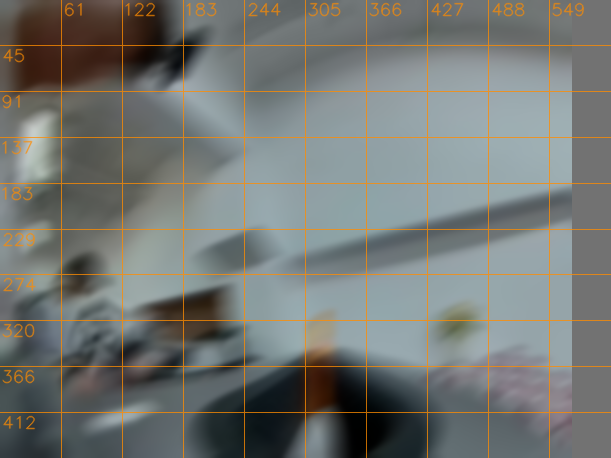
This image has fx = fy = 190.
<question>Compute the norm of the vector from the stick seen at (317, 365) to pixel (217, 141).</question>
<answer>1210 mm</answer>
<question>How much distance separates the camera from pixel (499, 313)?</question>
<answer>512 mm</answer>
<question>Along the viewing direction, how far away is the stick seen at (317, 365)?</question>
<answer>88 mm</answer>
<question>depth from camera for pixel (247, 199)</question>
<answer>1008 mm</answer>
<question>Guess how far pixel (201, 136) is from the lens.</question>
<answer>1019 mm</answer>
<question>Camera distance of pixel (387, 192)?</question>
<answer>827 mm</answer>
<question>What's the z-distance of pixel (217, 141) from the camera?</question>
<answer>1069 mm</answer>
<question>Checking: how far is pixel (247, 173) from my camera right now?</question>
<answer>1069 mm</answer>
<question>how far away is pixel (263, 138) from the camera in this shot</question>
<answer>1364 mm</answer>
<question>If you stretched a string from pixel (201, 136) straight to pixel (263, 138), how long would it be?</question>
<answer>476 mm</answer>
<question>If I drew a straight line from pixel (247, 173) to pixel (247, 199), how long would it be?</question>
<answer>161 mm</answer>
